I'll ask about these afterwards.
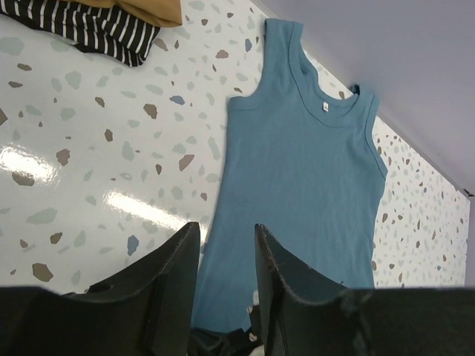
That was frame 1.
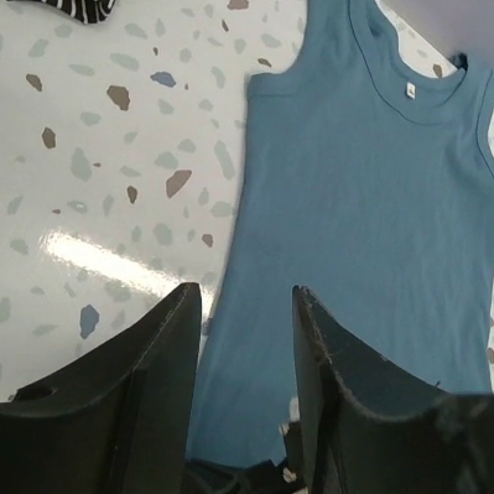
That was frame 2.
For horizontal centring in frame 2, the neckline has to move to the left.
